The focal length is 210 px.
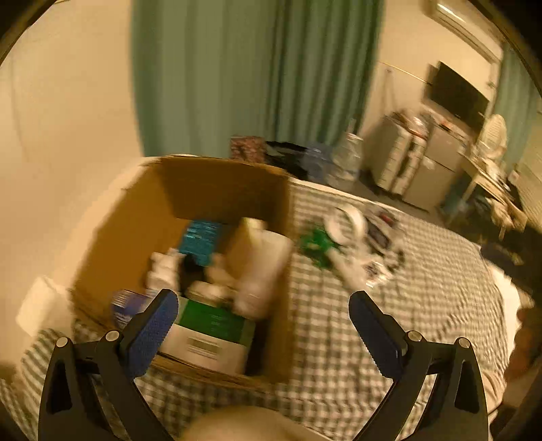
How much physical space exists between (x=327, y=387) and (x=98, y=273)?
33.6cm

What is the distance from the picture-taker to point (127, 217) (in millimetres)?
245

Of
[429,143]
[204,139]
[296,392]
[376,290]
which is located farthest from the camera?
[429,143]

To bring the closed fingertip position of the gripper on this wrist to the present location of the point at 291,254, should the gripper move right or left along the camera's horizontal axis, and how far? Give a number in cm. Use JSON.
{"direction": "right", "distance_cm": 2.9}

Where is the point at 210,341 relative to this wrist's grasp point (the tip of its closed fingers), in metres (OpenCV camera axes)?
(-0.056, 0.082, 0.064)

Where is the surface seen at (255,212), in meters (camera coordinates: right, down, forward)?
(-0.012, -0.032, 0.356)

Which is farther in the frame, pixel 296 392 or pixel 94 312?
pixel 296 392

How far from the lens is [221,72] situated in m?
0.833

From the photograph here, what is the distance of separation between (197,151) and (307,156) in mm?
912

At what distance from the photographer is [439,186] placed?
1316 millimetres

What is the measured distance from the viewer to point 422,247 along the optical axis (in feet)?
1.340

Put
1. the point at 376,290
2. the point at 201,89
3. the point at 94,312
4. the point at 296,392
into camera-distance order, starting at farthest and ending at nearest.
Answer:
the point at 201,89 → the point at 376,290 → the point at 296,392 → the point at 94,312

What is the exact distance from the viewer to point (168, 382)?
0.203m

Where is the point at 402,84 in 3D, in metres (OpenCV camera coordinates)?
(1.233, -1.288, 1.171)

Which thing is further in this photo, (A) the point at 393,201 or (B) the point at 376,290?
(A) the point at 393,201

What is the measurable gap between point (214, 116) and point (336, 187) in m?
1.062

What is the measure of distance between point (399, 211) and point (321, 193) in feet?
0.734

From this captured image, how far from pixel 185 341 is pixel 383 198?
6.003ft

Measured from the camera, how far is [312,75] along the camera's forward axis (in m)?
1.452

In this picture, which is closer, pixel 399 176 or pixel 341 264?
pixel 341 264

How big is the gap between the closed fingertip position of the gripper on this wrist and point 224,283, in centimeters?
14.0

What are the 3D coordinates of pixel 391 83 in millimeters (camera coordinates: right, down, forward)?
(1125, -1295, 1210)

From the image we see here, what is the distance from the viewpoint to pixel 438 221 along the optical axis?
149.4 cm

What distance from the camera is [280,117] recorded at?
1808 mm

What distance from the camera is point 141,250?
0.943 ft

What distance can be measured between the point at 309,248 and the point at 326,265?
4.3 cm

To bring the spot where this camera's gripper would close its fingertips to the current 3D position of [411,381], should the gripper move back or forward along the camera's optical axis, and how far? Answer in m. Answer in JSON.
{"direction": "back", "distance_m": 0.090}
